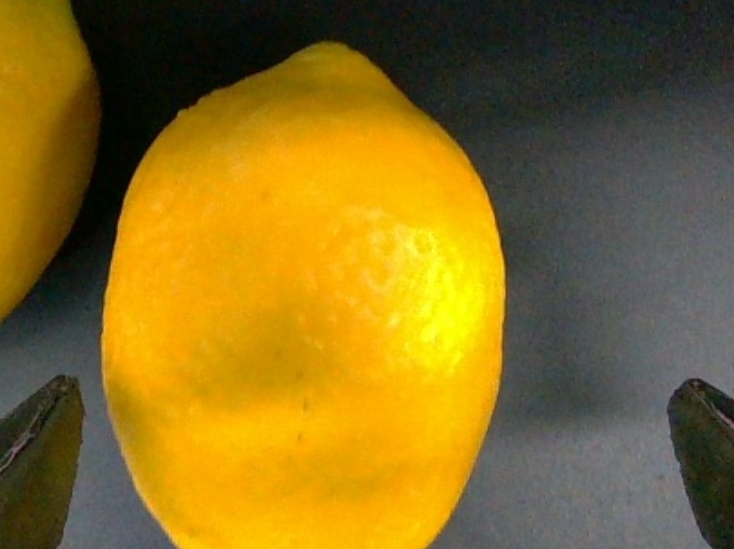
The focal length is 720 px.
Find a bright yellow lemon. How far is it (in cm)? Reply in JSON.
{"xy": [303, 327], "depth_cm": 9.1}
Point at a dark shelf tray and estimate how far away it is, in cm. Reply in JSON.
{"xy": [676, 163], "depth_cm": 14.2}
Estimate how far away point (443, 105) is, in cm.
14.7
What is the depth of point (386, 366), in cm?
9.1
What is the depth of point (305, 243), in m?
0.091
